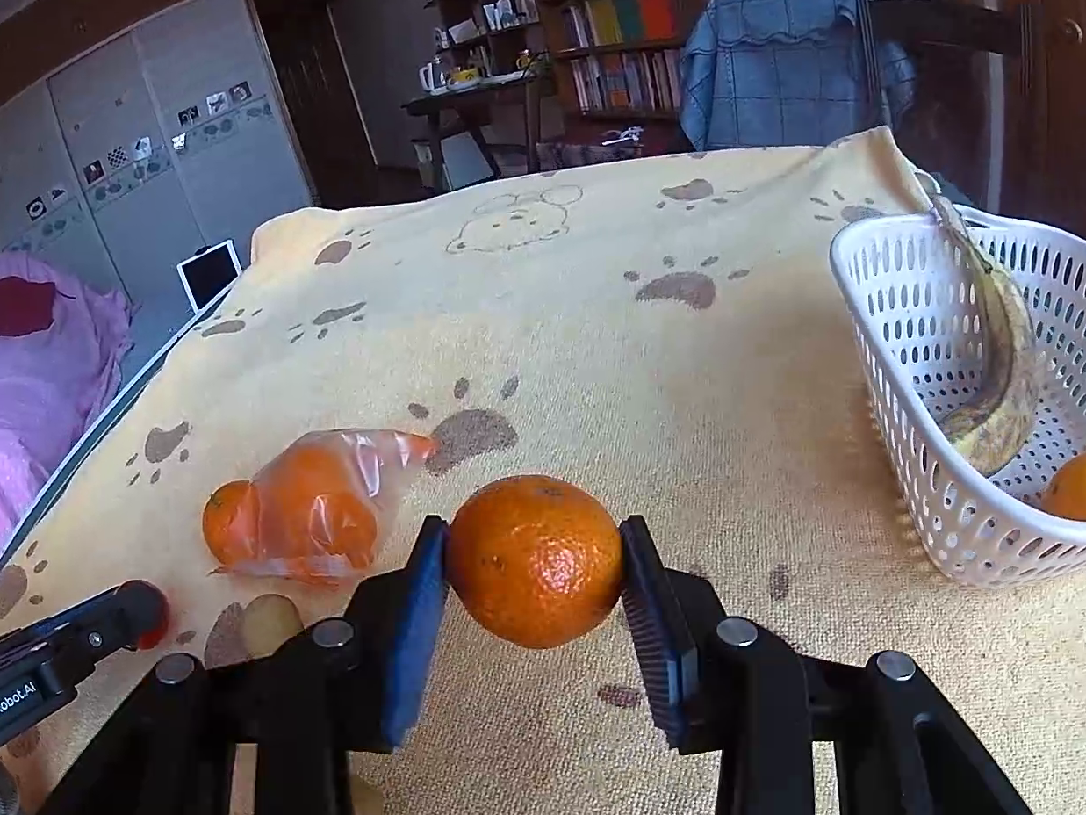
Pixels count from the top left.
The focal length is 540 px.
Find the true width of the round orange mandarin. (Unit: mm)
36 millimetres
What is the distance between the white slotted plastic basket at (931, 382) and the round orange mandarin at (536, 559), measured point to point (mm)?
210 millimetres
